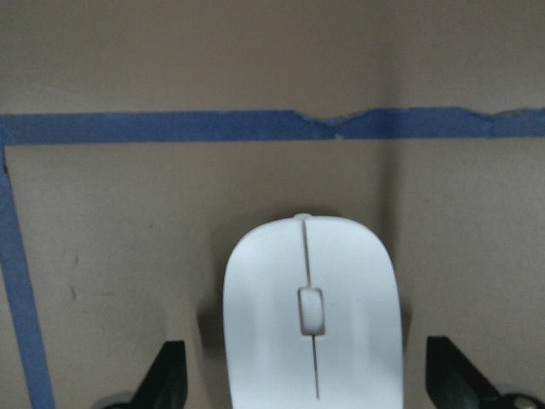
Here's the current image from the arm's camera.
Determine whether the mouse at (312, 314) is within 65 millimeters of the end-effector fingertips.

yep

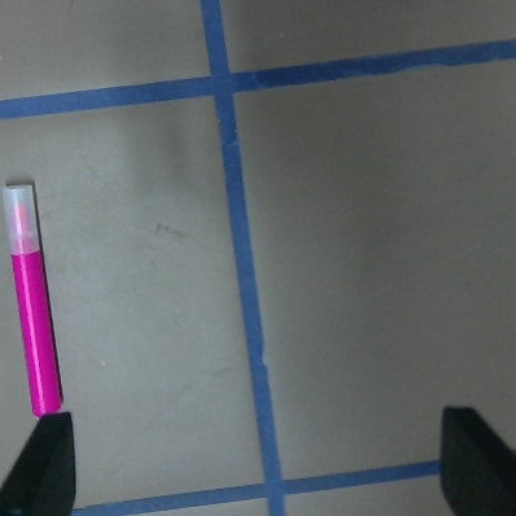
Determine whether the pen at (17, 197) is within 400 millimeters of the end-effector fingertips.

yep

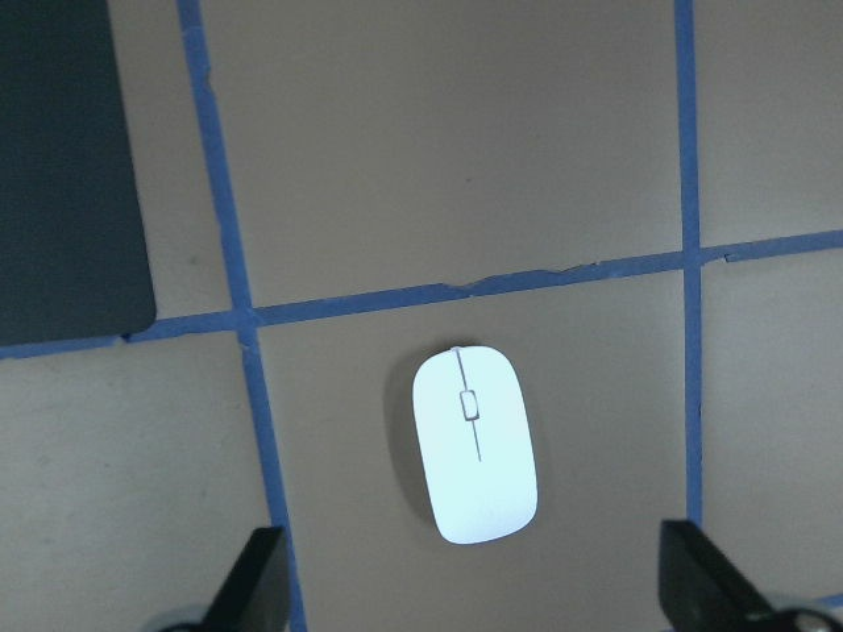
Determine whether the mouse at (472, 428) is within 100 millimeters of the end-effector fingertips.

nope

